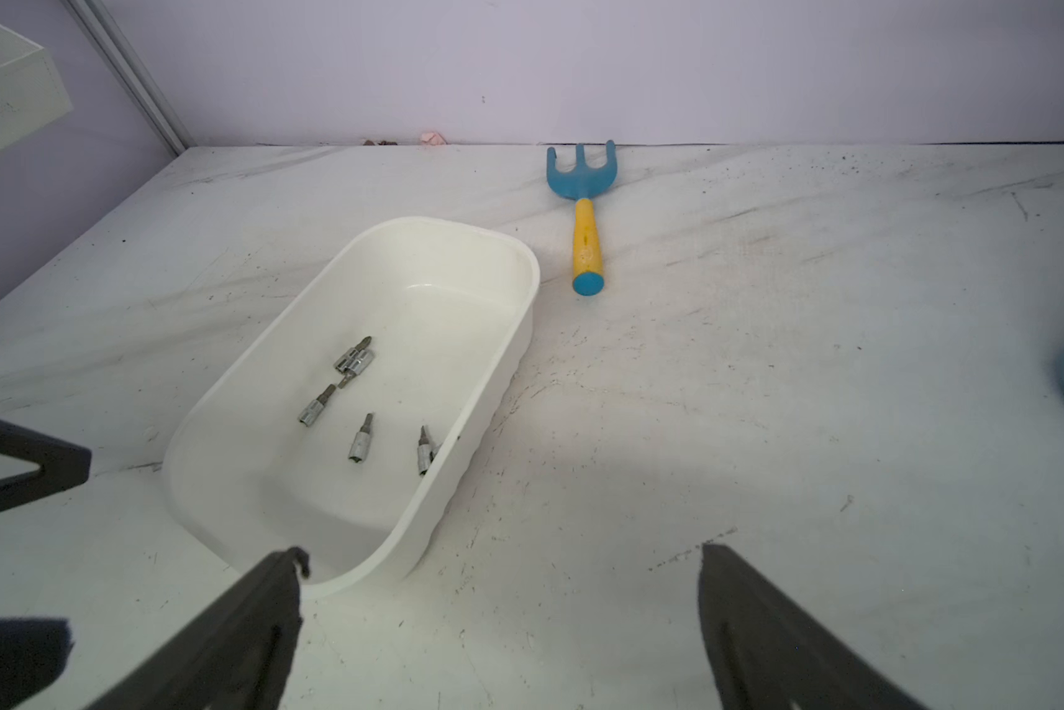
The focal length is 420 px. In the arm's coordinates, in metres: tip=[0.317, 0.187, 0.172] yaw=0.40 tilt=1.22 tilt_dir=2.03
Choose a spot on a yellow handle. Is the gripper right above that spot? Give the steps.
Yellow handle: pixel (586, 251)
Going straight down, the gripper lands at: (544, 668)
Offset right in the image ≈ 0.057 m
Offset up in the image ≈ 0.257 m
Image right, in the arm's axes = (cos(yaw), sin(yaw)) = (cos(0.40), sin(0.40)) = (0.921, 0.389)
Image up, in the arm's axes = (-sin(yaw), cos(yaw)) = (-0.389, 0.921)
Move = offset right × image right + offset up × image up = 0.057 × (0.921, 0.389) + 0.257 × (-0.389, 0.921) = (-0.047, 0.259) m
Target = tip + move = (0.317, 0.187) + (-0.047, 0.259) = (0.270, 0.446) m
Length of the move = √((-0.047)² + 0.259²) = 0.263 m
Lined up (within 0.02 m)? 0.263 ≥ 0.02, so no
